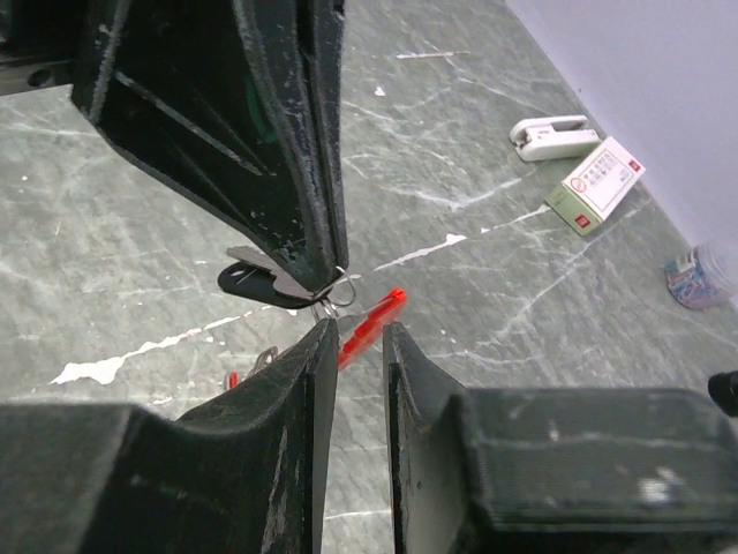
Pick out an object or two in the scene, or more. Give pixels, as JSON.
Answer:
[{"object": "black-headed key", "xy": [248, 282]}]

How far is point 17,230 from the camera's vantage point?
11.79 inches

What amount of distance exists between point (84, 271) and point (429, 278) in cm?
25.4

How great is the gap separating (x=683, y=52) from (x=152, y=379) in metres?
0.600

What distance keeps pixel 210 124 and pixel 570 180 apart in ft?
1.321

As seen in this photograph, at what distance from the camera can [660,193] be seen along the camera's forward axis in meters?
0.542

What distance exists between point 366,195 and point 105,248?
20.7cm

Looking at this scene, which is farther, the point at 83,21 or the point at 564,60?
the point at 564,60

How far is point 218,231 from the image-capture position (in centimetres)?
34.4

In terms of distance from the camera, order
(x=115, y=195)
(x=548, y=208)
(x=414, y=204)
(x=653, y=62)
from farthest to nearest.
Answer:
(x=653, y=62), (x=548, y=208), (x=414, y=204), (x=115, y=195)

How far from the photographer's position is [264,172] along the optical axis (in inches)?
4.98

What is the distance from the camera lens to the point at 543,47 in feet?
2.001

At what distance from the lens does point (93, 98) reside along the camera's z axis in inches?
4.68

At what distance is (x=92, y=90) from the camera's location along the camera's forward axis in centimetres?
11.8

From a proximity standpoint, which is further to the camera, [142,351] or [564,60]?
[564,60]

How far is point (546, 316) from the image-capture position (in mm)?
406

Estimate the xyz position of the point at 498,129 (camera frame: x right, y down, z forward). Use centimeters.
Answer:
(13.4, -15.9, 50.0)

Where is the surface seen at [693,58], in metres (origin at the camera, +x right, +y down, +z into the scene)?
(0.339, -0.231, 0.480)
